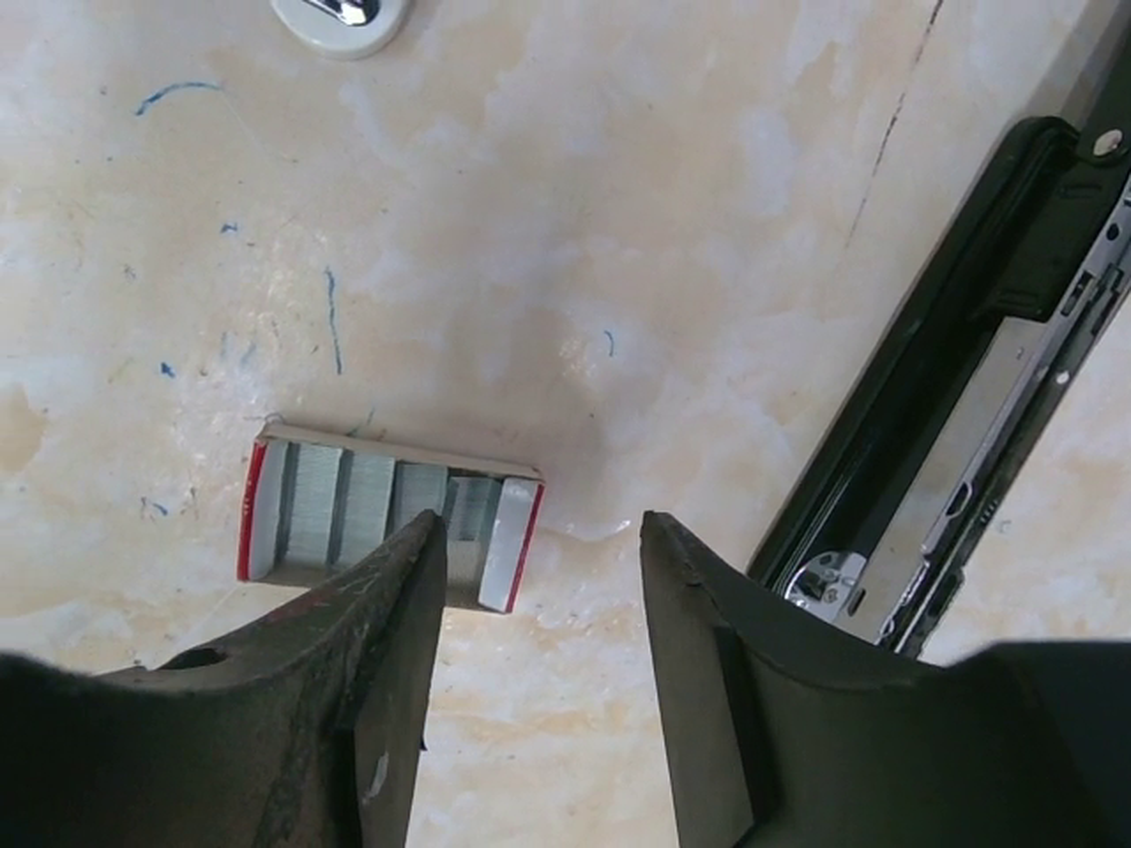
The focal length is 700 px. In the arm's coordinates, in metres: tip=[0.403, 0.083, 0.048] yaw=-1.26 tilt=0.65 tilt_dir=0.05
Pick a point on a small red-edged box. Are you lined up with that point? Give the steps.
Small red-edged box: at (327, 495)
Spot straight below the gripper: (530, 485)
Gap right in the image ≈ -0.049 m
Gap up in the image ≈ -0.002 m
Image right, in the arm's axes = (cos(yaw), sin(yaw)) = (cos(-1.26), sin(-1.26)) = (0.306, -0.952)
Image up, in the arm's axes = (-sin(yaw), cos(yaw)) = (0.952, 0.306)
Move = gap right × image right + gap up × image up = -0.049 × (0.306, -0.952) + (-0.002) × (0.952, 0.306) = (-0.017, 0.046) m
New position = tip + move = (0.403, 0.083) + (-0.017, 0.046) = (0.386, 0.129) m
Length of the move = √((-0.017)² + 0.046²) = 0.049 m
Lined up (within 0.02 m)? 0.049 ≥ 0.02, so no
